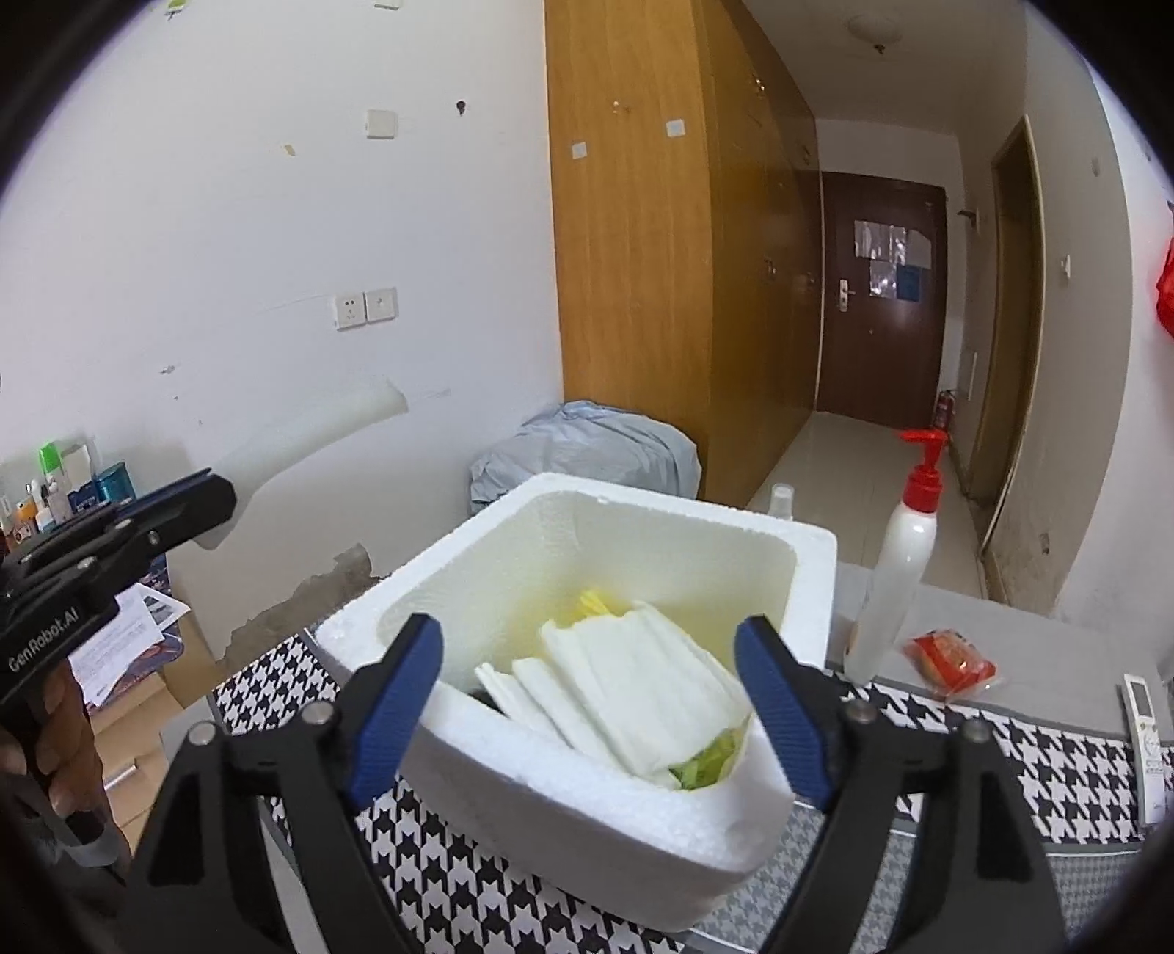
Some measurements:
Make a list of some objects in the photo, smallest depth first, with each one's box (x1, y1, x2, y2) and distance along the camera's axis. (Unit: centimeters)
- white styrofoam box: [317, 474, 836, 931]; 9.1 cm
- green leafy vegetable: [669, 729, 740, 790]; 16.1 cm
- clear plastic bottle: [844, 430, 948, 685]; 23.9 cm
- wooden wardrobe: [546, 0, 822, 506]; 112.1 cm
- red fire extinguisher: [933, 390, 955, 431]; 255.0 cm
- brown door: [818, 173, 947, 428]; 274.5 cm

